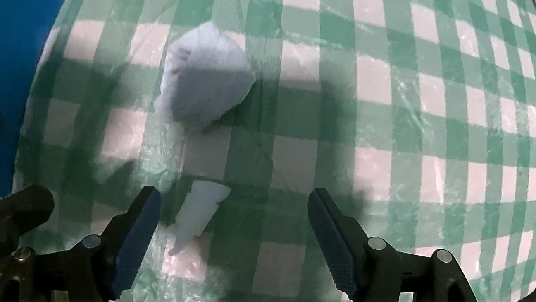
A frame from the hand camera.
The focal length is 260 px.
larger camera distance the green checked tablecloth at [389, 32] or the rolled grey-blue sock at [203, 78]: the green checked tablecloth
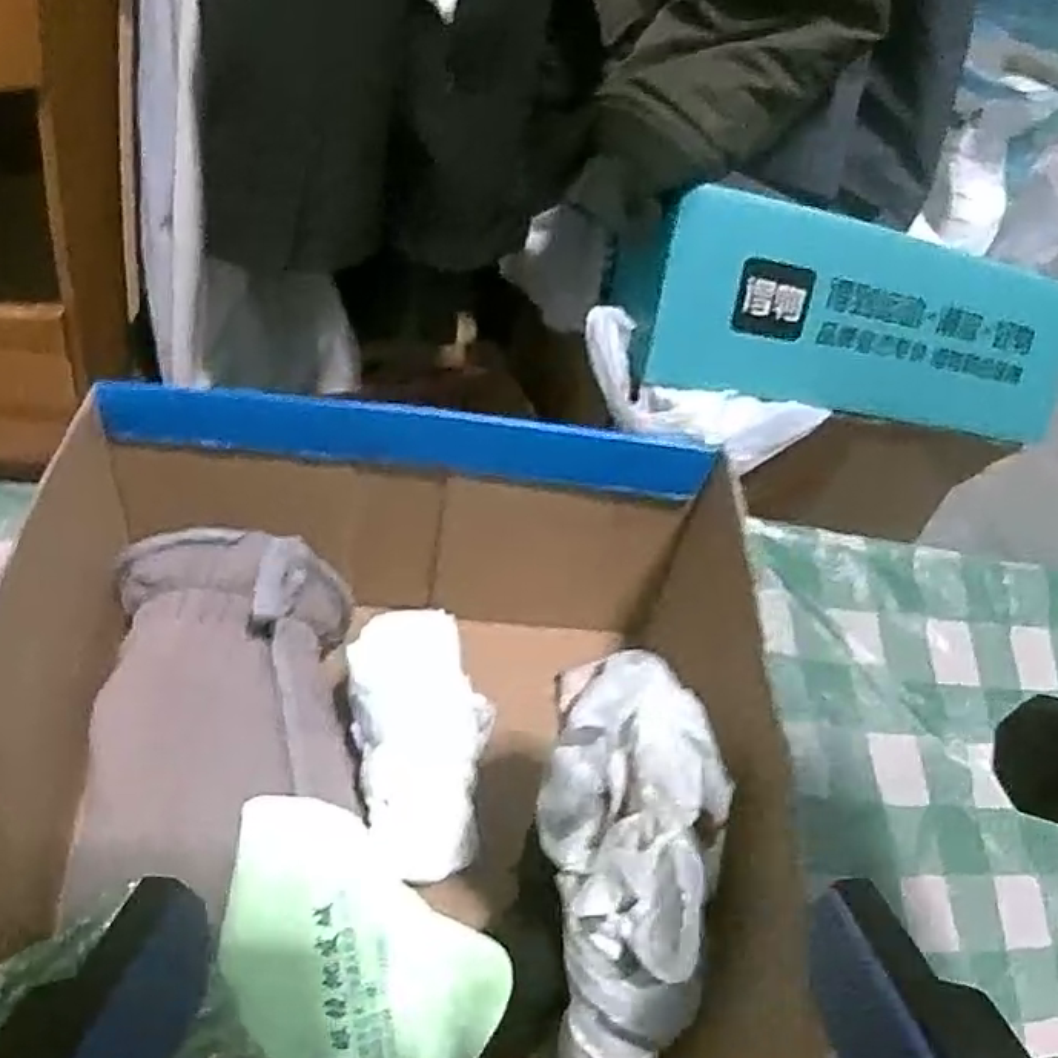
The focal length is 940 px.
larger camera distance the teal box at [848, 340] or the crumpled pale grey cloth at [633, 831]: the teal box
